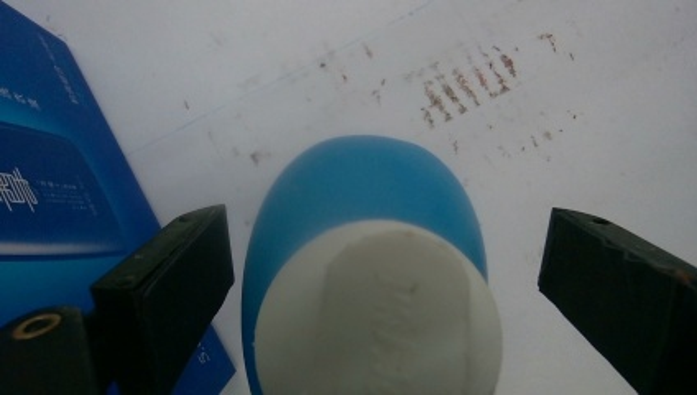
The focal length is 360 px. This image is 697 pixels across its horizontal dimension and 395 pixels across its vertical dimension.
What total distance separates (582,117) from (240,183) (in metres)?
0.234

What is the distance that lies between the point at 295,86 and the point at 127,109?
113 millimetres

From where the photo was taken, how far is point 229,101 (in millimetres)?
237

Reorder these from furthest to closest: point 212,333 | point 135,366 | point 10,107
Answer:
point 212,333, point 10,107, point 135,366

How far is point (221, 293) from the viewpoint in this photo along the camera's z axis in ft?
0.306

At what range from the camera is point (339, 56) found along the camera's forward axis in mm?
239

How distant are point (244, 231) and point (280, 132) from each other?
2.72 inches

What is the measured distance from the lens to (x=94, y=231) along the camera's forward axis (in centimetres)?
16.7

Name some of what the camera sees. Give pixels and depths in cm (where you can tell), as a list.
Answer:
- white paper sheet (576, 106): 24.0 cm
- white cap (373, 303)

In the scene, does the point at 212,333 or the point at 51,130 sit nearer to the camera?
the point at 51,130

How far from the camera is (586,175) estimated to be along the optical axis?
0.238 meters

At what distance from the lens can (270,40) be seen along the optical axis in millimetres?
239

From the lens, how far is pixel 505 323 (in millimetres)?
234

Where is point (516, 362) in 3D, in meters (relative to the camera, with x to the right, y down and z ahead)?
(0.111, 0.108, 0.233)

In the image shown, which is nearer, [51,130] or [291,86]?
[51,130]

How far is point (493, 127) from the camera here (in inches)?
9.40

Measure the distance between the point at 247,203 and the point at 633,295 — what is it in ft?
0.679

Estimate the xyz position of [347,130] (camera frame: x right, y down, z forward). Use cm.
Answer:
(-0.1, -4.5, 23.7)
